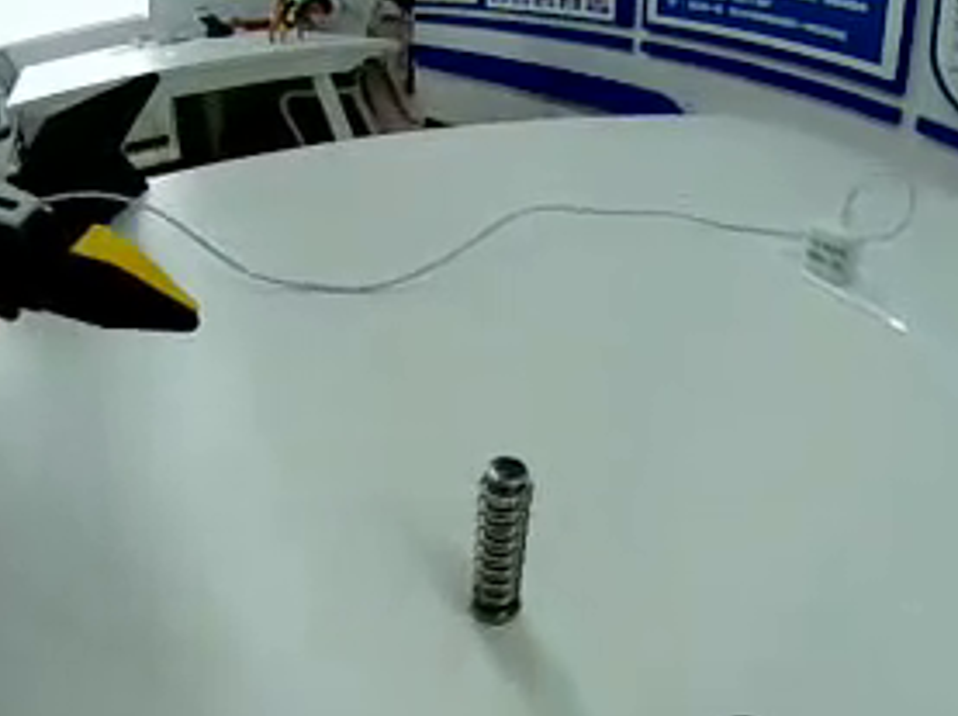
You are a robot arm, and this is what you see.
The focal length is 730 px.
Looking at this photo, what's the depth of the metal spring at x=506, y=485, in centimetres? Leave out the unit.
20

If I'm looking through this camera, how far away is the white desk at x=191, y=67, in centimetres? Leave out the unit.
178

